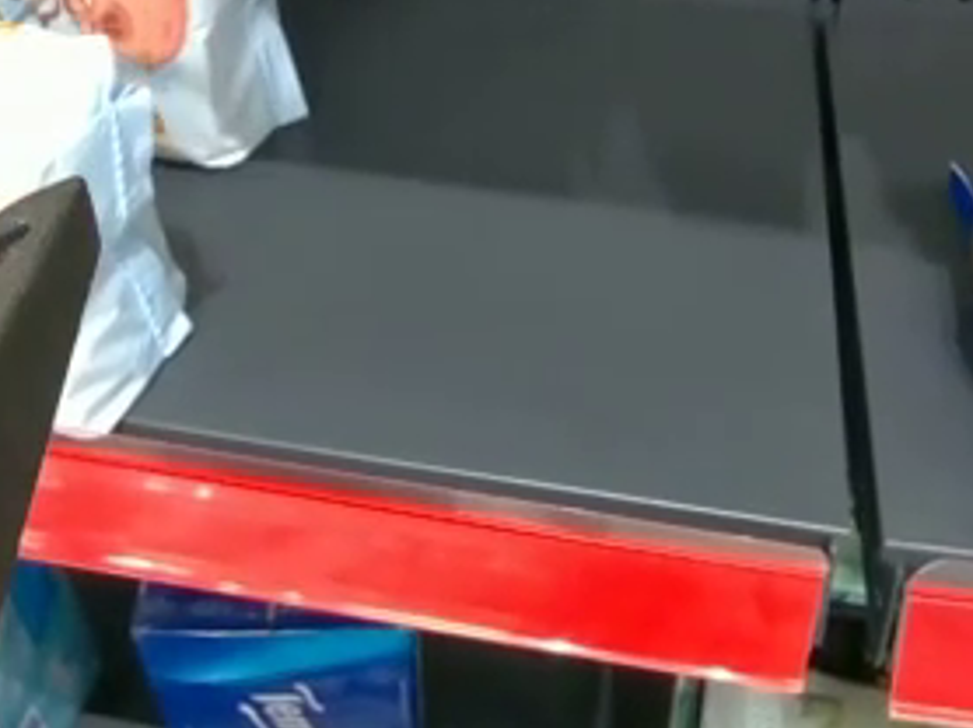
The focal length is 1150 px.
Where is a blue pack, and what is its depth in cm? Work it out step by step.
Position in the image: (285, 684)
Endpoints: (148, 677), (414, 677)
Span in pixels = 414 - 148 = 266 px
Physical span ~ 13.6 cm
Depth = focal length * physical span / span in pixels = 1150 * 13.6 / 266 = 58.8 cm
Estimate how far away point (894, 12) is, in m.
0.514
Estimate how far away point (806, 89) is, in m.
0.474
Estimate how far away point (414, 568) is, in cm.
32.6
